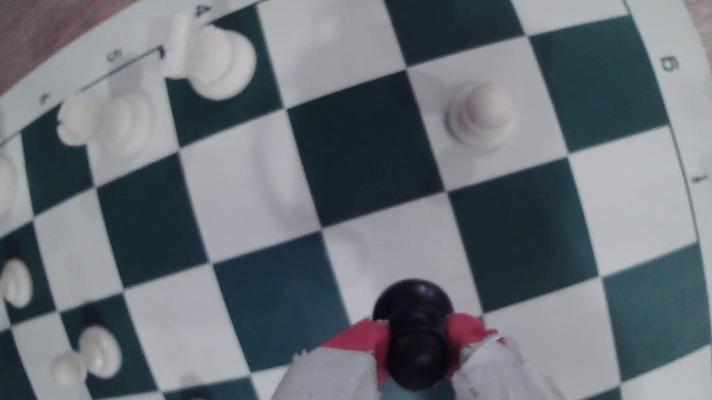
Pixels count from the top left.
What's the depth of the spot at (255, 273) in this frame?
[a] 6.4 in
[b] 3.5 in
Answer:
[a]
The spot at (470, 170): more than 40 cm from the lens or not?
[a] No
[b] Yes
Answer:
[a]
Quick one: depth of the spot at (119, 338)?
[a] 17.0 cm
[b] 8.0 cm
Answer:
[a]
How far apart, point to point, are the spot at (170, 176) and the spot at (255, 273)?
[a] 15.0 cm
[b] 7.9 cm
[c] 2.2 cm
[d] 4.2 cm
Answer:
[d]
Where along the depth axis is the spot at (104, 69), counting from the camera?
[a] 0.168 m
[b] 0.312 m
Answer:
[a]
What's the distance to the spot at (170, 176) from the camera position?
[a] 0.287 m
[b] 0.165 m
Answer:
[b]
